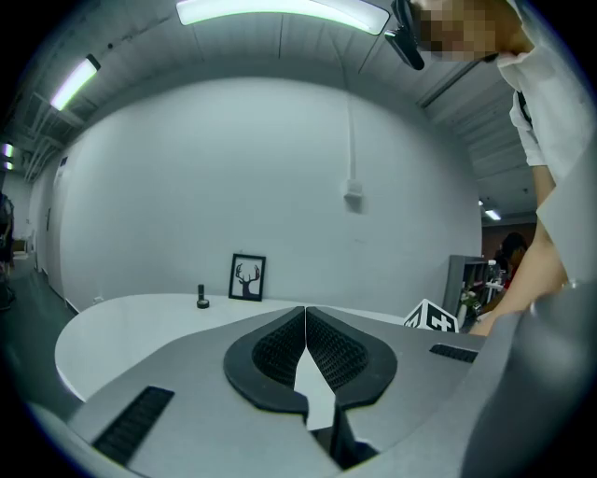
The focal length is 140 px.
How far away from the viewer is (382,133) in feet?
2.505

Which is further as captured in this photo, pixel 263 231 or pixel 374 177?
pixel 374 177

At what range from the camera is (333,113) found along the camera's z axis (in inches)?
28.11

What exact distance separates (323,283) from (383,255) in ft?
1.237

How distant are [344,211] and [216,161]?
0.715 meters

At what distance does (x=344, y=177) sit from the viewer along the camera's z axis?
0.705m

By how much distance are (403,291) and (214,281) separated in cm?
105.7

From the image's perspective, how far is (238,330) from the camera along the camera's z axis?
68mm

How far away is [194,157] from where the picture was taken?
1.953 feet

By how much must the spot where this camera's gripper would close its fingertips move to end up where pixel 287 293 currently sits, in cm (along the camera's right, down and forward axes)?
(-7.5, 20.8, 53.0)

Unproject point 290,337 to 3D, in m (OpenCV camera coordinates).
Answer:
(-0.008, 0.066, 0.083)

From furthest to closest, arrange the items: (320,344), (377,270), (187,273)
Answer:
(377,270), (187,273), (320,344)

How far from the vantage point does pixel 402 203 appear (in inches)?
29.71

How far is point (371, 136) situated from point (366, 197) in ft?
1.477

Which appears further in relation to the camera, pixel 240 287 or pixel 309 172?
pixel 309 172

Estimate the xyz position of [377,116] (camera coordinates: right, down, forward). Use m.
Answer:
(0.552, -0.897, 0.769)

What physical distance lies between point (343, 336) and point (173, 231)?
845mm

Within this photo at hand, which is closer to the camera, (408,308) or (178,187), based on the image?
(178,187)

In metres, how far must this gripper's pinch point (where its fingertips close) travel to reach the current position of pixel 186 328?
0.450

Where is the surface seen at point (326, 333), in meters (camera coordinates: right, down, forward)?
(0.015, 0.061, 0.079)

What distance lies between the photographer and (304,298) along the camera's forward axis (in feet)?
2.128

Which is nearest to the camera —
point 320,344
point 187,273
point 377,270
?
point 320,344

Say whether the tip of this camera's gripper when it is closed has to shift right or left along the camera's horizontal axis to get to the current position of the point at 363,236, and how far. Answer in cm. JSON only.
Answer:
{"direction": "right", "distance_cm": 31.4}

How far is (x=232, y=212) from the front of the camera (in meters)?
0.624

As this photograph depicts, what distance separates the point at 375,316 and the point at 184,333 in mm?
677

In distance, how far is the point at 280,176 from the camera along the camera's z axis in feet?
2.161

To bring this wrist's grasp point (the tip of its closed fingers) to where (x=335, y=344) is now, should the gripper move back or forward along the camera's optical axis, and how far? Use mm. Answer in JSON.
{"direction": "back", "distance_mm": 39}
